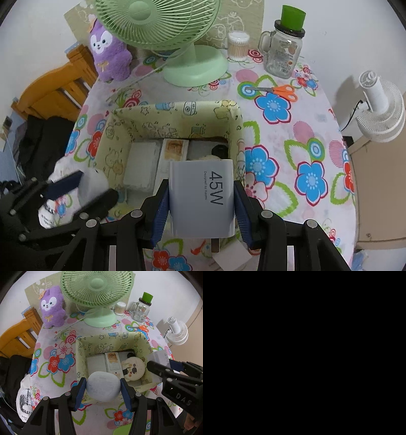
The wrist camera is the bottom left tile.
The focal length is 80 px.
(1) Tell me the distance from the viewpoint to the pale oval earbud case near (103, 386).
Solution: 9.9 centimeters from the camera.
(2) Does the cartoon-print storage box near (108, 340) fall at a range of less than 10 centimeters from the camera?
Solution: no
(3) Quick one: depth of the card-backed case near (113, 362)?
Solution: 23.4 centimeters.
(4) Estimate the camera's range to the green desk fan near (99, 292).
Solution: Maybe 15.7 centimeters.
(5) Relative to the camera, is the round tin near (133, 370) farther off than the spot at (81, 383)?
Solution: yes
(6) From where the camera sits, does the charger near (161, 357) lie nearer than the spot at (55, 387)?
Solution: yes
